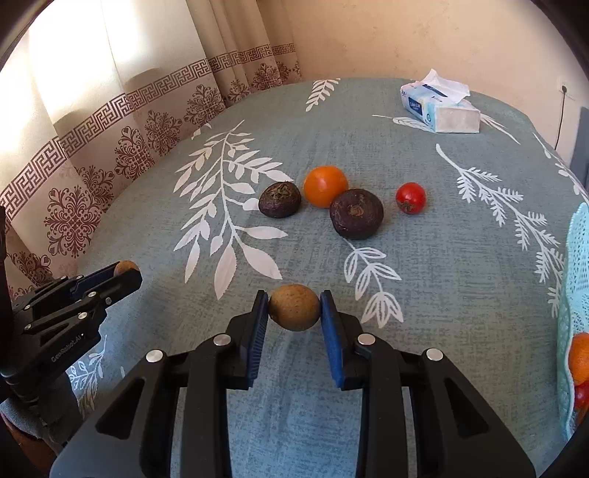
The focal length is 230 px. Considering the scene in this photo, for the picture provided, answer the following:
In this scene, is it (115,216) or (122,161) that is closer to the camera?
(115,216)

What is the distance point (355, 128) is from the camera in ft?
0.943

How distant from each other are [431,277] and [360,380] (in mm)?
106

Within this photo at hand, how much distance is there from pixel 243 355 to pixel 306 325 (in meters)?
0.048

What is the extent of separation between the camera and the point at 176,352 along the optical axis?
13.8 centimetres

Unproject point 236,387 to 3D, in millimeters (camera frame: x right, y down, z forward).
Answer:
(-19, 50, 64)

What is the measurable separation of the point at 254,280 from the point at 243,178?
15.0 centimetres

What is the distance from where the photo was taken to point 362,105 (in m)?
0.343

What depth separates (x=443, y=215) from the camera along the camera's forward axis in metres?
0.164

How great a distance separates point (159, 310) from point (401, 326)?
0.618 ft

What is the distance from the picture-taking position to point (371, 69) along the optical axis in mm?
776

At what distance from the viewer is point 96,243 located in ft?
0.805

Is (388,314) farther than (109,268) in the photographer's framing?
No

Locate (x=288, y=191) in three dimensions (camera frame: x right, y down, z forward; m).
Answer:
(-0.003, -0.044, 0.200)

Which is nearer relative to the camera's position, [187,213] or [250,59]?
[187,213]

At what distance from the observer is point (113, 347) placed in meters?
0.148

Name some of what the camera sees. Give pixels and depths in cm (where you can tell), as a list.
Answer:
- grey-green cloth (442,279): 13.1 cm
- pale blue lace basket (574,294)
- tissue box (442,110): 22.1 cm
- small red tomato (411,197): 16.3 cm
- larger dark fruit (356,213): 16.2 cm

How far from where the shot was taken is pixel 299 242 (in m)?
0.185
